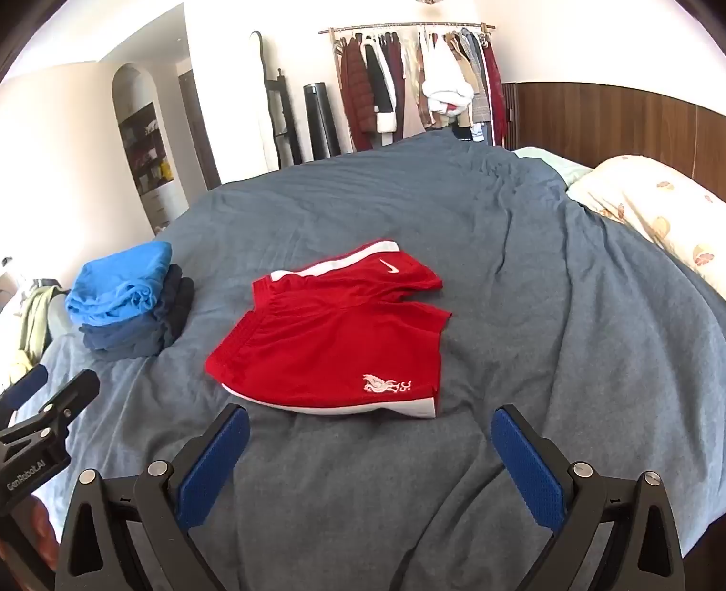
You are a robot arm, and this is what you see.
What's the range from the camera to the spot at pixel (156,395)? 0.303 metres.
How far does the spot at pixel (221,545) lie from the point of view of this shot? 0.155 metres.
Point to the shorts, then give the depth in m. (127,304), 0.376 metres
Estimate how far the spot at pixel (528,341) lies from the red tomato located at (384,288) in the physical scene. No red tomato visible.
